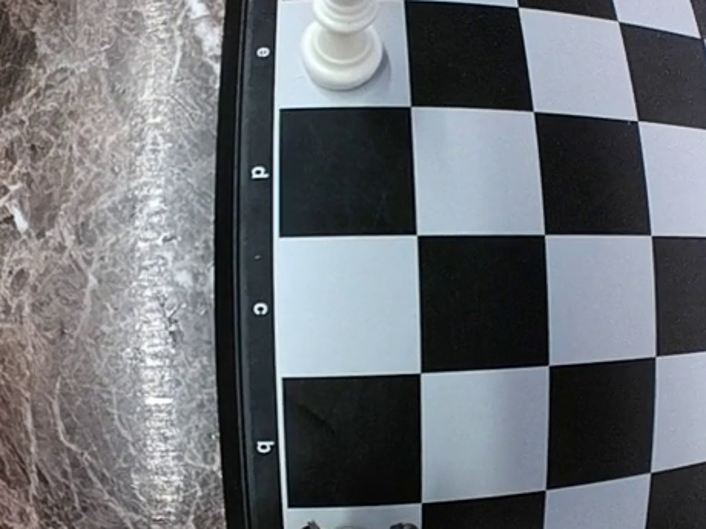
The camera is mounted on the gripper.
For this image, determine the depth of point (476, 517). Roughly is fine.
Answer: 11 cm
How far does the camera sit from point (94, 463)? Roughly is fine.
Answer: 13 cm
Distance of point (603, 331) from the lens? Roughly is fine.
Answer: 12 cm
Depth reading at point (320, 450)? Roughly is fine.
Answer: 11 cm
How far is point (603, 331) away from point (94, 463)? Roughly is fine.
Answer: 14 cm
